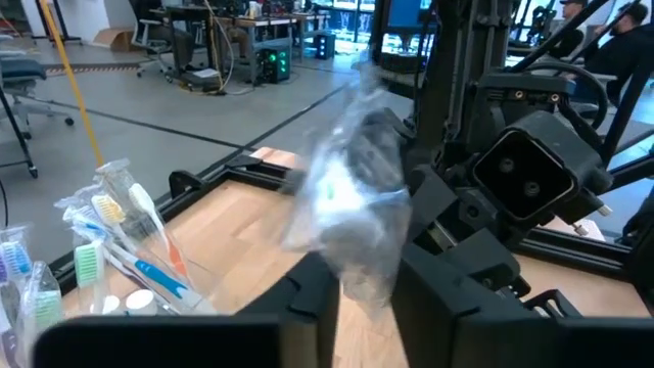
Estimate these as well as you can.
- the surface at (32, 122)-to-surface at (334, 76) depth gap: 2.19 m
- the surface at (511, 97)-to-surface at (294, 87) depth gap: 4.39 m
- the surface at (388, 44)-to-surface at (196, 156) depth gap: 1.61 m
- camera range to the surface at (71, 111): 3.23 m
